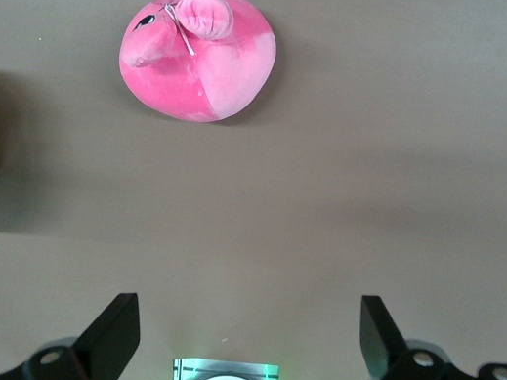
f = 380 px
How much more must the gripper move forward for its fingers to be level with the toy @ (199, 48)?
Close to 24.5 cm.
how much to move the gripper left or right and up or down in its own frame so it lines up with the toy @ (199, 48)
It's 6.8 cm left and 15.5 cm up.
